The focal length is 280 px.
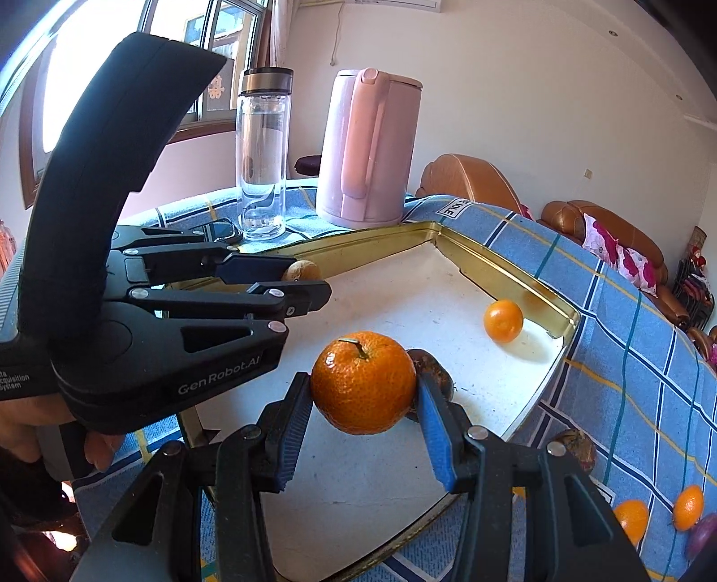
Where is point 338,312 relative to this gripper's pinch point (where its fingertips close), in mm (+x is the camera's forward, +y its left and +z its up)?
(91, 20, 33)

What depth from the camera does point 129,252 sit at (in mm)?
91

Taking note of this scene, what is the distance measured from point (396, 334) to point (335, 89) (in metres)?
0.326

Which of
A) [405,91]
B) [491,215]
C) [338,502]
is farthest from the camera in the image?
[491,215]

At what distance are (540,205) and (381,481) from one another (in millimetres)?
2766

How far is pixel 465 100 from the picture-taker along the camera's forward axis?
166.3 centimetres

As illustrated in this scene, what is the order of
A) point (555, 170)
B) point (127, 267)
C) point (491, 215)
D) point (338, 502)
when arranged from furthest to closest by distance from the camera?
point (555, 170), point (491, 215), point (338, 502), point (127, 267)

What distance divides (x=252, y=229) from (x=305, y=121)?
7.410 feet

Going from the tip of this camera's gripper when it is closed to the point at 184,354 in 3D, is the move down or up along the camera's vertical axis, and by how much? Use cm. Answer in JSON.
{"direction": "up", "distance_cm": 2.3}

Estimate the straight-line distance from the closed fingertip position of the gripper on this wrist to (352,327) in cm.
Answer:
8.3

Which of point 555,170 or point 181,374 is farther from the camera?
point 555,170

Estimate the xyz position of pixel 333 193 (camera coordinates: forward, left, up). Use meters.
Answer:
(0.355, 0.039, 0.158)

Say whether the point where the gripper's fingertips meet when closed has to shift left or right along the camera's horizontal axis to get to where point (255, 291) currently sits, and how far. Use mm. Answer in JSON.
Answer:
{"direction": "left", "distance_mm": 50}

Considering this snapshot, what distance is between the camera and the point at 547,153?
1.752 m

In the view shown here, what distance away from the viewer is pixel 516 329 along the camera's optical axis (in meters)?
0.197

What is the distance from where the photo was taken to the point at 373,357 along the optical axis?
10.5 cm

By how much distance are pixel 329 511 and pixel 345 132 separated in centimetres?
37.5

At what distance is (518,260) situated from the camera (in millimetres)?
304

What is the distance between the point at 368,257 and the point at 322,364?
0.177m

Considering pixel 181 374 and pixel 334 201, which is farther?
pixel 334 201

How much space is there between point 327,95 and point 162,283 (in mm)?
2445

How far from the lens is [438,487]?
0.118m

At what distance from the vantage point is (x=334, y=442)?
5.30 inches

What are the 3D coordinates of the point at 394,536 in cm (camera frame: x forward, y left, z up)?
(9.5, -1.5, -10.7)

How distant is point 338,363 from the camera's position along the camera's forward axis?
10.5cm

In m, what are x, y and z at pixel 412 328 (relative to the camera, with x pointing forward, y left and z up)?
(0.217, -0.040, -0.016)
